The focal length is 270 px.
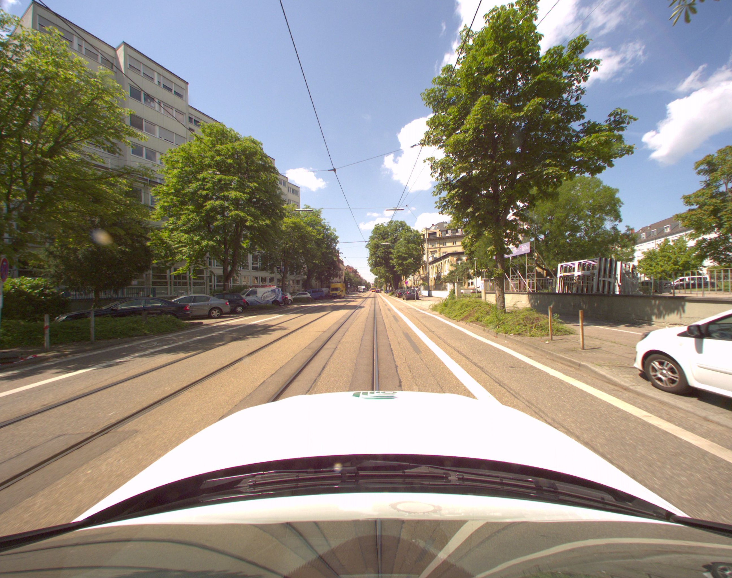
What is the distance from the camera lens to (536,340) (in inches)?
292

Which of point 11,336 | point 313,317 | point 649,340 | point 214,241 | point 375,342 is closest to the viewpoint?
point 649,340

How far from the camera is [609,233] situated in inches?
1114

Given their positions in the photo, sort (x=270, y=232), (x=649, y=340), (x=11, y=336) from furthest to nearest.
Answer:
1. (x=270, y=232)
2. (x=11, y=336)
3. (x=649, y=340)

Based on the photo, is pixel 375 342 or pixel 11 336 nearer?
pixel 375 342

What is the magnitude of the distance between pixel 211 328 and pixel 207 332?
1.64m

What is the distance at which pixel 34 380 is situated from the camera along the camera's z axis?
509 cm

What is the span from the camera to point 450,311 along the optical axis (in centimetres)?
1504

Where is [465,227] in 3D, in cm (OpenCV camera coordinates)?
(419, -260, 1215)

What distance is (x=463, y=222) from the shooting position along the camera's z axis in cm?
1215

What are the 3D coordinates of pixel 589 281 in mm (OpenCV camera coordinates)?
(10806, -294, 13554)

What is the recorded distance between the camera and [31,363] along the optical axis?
6625 mm

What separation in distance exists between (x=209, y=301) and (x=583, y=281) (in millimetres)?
20333

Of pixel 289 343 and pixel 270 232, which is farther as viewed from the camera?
pixel 270 232

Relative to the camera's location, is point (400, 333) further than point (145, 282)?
No

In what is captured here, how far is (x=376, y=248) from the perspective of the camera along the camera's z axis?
56990mm

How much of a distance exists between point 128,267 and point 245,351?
15279 millimetres

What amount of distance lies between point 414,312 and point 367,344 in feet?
33.9

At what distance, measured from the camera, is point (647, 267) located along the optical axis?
5027cm

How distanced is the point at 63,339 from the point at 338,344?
9052 millimetres

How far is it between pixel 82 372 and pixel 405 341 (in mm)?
7176

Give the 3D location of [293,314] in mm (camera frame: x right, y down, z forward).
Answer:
(-5090, 1750, 18028)

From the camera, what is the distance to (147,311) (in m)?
12.4
